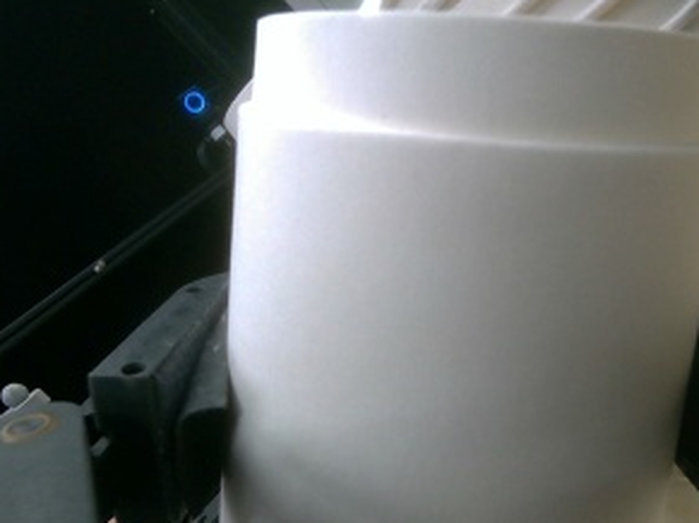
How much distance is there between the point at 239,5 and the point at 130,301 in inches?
38.47

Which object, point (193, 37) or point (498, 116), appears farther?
point (193, 37)

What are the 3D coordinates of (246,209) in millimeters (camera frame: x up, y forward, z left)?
(7, 69, 13)

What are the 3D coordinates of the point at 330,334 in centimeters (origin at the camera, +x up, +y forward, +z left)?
(-0.8, 6.0, 0.2)

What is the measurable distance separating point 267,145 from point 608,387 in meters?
0.049

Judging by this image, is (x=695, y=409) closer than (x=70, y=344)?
Yes

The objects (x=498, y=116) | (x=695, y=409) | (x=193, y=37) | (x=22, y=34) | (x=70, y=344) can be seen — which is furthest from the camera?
(x=193, y=37)

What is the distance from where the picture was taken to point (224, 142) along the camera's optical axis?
1.563m

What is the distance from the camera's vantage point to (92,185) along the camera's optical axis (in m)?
1.342

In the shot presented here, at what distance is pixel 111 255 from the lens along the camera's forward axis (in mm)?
1301

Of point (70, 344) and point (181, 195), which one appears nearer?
point (70, 344)

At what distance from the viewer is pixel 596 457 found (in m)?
0.061

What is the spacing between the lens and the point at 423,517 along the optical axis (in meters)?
0.061

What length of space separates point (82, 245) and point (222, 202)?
38.3cm

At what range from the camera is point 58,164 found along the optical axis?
131.1cm

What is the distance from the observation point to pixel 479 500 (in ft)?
0.196

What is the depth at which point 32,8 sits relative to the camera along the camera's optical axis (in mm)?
1376

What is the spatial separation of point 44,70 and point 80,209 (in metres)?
0.367

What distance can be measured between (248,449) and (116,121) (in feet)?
5.014

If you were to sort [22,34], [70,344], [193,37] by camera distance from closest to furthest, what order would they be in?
[70,344]
[22,34]
[193,37]

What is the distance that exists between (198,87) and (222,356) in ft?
5.316

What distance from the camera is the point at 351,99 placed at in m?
0.056

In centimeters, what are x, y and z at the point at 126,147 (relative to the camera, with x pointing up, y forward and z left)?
(30.1, 141.8, 58.5)
